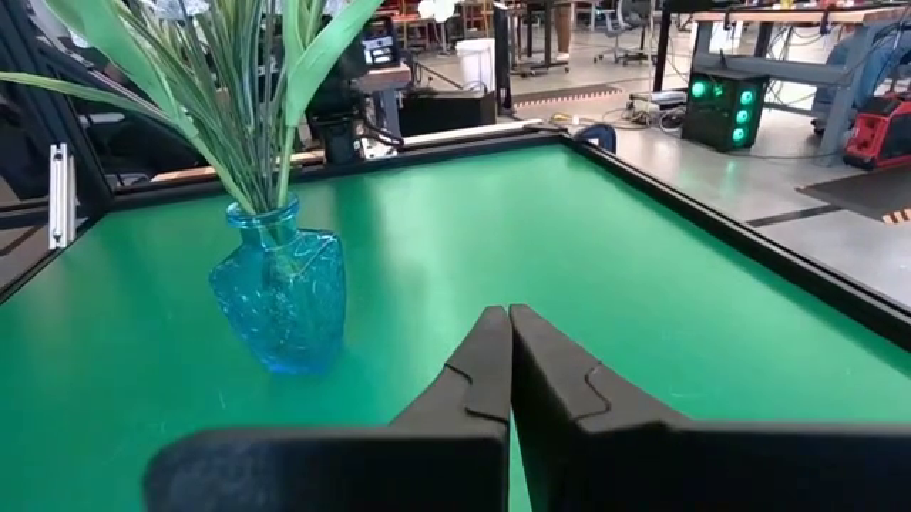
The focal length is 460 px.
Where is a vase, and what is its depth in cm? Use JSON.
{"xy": [279, 297], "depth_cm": 29.4}
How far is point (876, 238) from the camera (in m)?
1.982
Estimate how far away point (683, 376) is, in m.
0.299
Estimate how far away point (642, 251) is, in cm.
44.4
